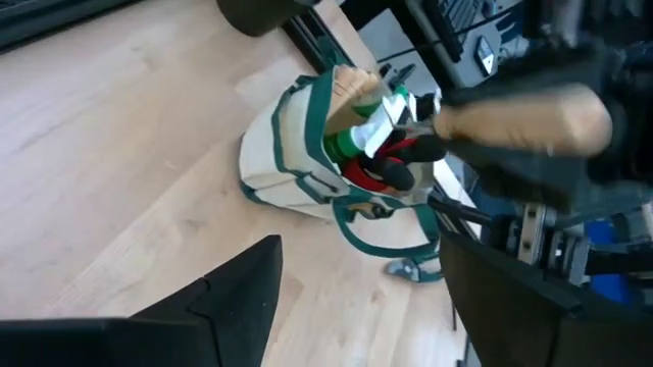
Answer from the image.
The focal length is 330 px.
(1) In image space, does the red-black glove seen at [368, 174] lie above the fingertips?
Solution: Yes.
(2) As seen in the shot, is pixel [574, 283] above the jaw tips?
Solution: No.
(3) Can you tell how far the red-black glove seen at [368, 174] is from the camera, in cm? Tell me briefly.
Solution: 33.3 cm from the camera.
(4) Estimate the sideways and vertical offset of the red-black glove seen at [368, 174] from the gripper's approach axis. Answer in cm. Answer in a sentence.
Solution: Aligning the claw with the red-black glove seen at [368, 174] in the gripper frame takes 2.9 cm to the right and 4.7 cm down.
